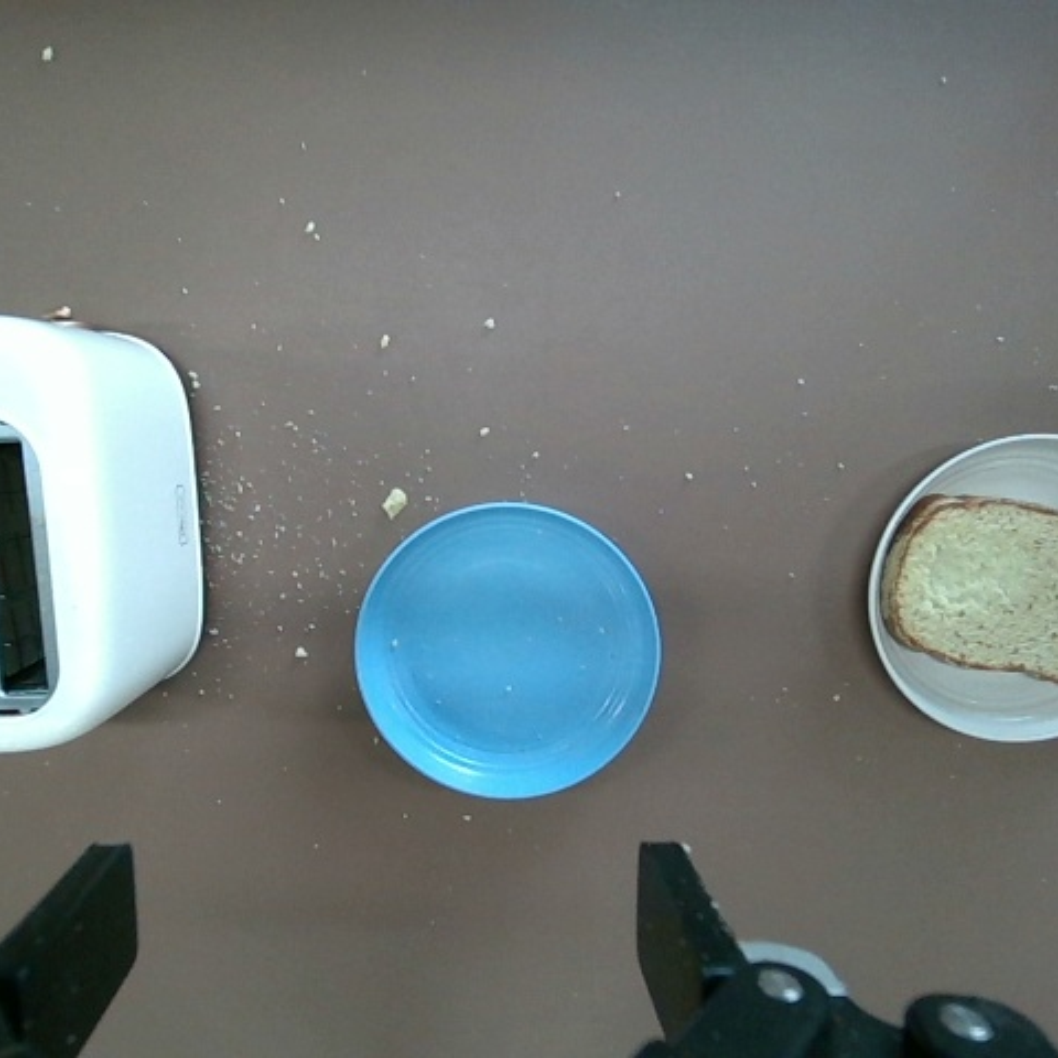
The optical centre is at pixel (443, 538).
Operator: The camera defines the axes x right, y down, z forward. What's the position of the toaster relative to it in cm?
Robot: (-18.9, -5.3, 41.0)
